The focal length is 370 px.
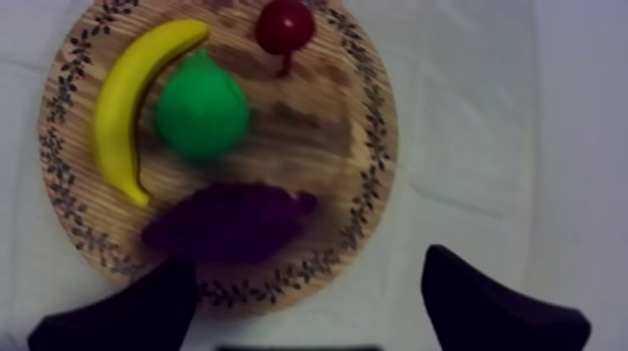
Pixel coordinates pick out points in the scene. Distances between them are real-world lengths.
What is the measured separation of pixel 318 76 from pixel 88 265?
24.5 centimetres

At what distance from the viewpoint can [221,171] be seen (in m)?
0.273

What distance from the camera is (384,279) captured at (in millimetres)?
330

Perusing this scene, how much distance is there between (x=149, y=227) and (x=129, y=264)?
0.040 meters

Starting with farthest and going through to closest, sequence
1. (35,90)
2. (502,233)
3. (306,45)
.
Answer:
(502,233), (306,45), (35,90)

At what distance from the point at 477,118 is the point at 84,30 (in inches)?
15.45

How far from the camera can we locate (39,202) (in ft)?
0.701

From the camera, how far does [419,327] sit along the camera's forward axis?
1.140 ft

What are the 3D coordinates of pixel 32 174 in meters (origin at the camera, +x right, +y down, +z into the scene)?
(-0.223, -0.002, 0.211)

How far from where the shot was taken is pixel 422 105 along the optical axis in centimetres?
34.7

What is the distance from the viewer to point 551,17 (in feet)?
1.389

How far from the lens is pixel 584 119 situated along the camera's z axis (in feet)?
1.224

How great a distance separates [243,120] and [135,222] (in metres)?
0.111

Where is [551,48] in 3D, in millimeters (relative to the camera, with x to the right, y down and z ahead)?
(327, -186, 424)

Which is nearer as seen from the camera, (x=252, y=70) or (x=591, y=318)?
(x=252, y=70)

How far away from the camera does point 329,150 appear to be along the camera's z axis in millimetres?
306

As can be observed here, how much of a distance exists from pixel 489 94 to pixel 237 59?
0.933 ft

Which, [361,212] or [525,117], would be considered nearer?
[361,212]

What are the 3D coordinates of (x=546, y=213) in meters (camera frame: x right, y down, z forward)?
(0.290, 0.048, 0.409)

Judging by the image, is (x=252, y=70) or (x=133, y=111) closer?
(x=133, y=111)

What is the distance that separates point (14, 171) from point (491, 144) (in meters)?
0.468

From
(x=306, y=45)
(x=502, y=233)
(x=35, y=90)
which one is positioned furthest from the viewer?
(x=502, y=233)

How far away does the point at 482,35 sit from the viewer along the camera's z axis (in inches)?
15.18
